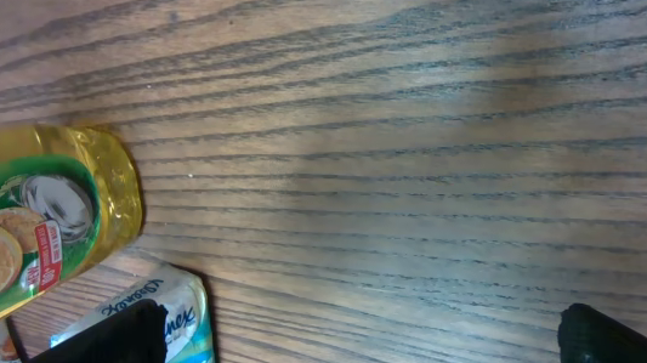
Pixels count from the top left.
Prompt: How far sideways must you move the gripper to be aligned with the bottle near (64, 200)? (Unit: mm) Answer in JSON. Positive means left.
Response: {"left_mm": 110}

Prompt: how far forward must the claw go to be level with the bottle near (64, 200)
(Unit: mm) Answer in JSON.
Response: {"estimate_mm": 51}

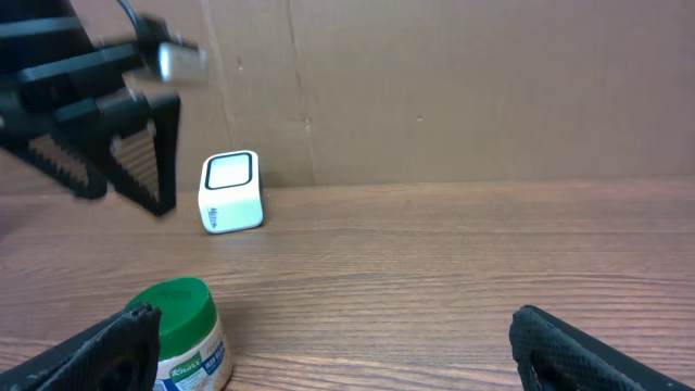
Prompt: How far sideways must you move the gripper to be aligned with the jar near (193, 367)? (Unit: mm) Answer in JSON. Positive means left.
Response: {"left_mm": 111}

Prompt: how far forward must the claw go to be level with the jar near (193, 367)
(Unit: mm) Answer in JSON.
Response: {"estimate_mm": 108}

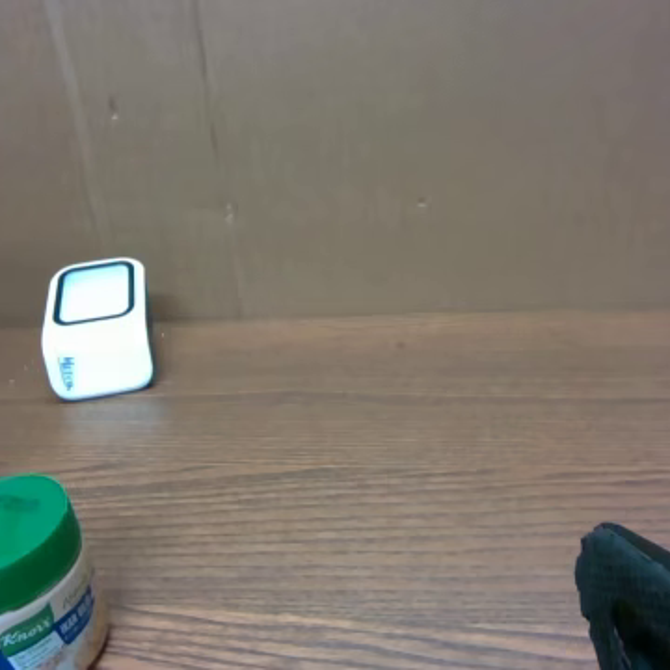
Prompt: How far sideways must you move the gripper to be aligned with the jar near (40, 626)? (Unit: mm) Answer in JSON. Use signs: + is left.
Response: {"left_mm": 110}

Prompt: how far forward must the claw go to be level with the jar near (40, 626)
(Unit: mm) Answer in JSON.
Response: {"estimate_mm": 110}

